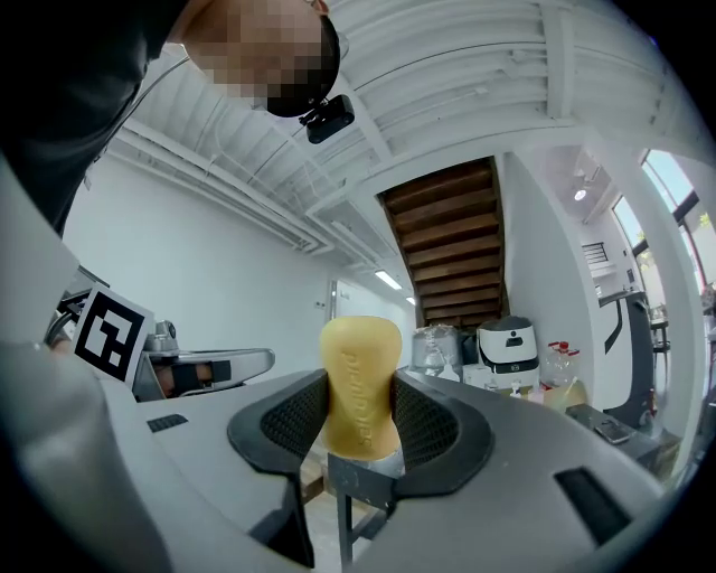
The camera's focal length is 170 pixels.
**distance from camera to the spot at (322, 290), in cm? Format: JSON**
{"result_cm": 266.2}

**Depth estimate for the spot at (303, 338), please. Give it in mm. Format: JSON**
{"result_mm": 2204}

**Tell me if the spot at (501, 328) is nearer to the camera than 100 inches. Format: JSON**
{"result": true}

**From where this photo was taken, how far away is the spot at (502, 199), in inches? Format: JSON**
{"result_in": 52.6}

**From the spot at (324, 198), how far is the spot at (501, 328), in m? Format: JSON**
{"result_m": 2.105}

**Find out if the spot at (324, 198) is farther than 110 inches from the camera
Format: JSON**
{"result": false}

